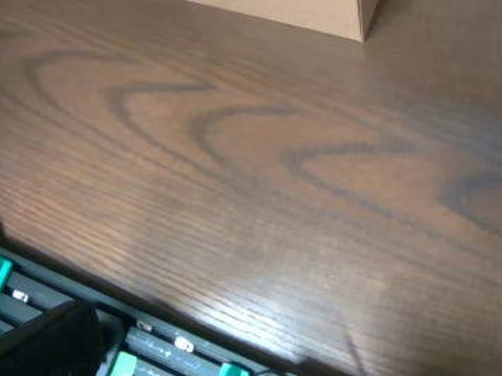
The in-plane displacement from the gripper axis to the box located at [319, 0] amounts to 0.003 m to the right and 0.034 m up.
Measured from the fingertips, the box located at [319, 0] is 0.341 m away.
